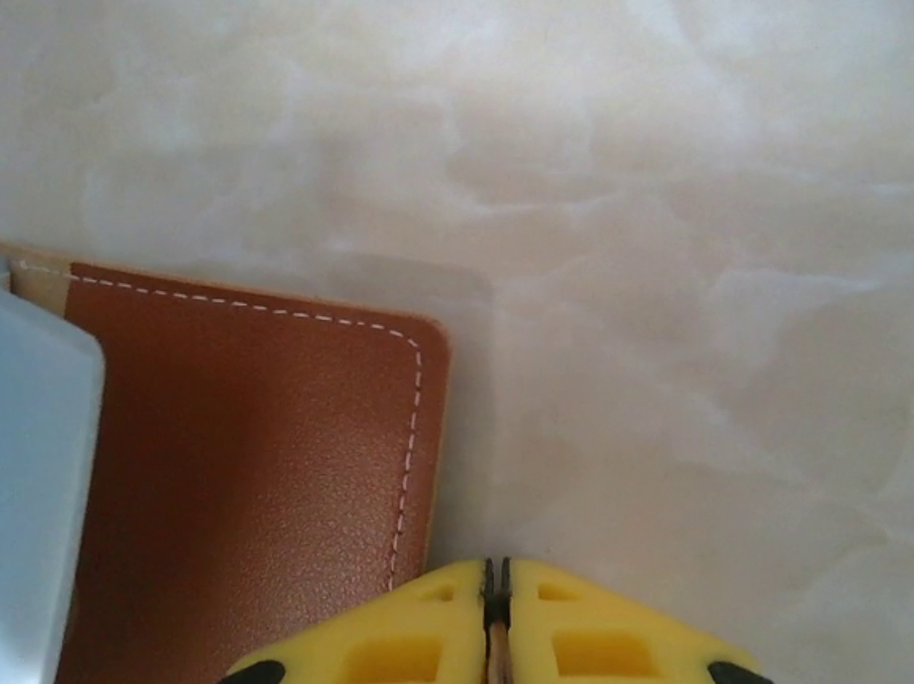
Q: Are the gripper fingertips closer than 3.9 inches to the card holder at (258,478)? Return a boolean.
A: True
